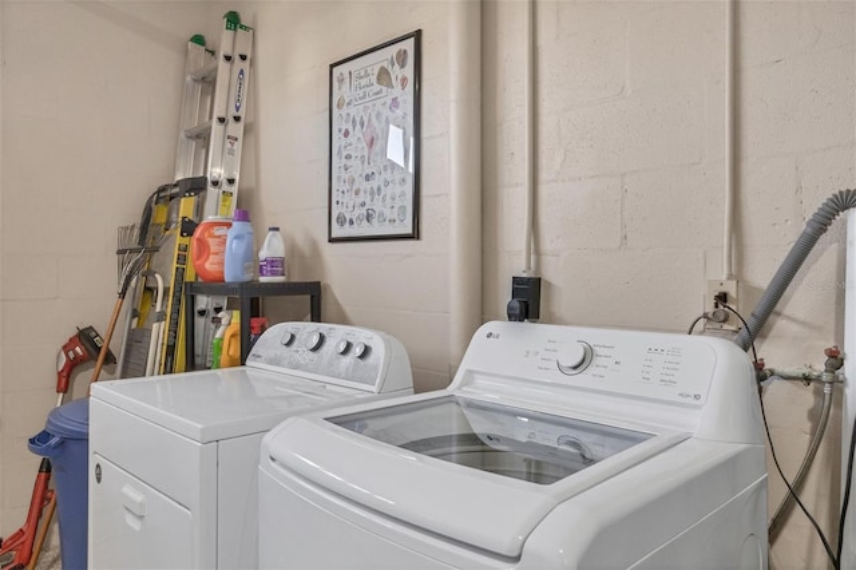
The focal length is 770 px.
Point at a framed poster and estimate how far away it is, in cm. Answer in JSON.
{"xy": [376, 142], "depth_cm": 246.5}
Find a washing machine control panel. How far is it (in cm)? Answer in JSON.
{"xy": [606, 359], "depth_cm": 168.0}
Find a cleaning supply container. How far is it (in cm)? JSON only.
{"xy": [240, 249], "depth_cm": 250.8}
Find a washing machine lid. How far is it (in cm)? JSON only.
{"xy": [462, 464], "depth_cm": 141.8}
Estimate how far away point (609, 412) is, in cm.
163.5
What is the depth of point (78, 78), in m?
2.867
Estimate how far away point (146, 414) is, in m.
1.828
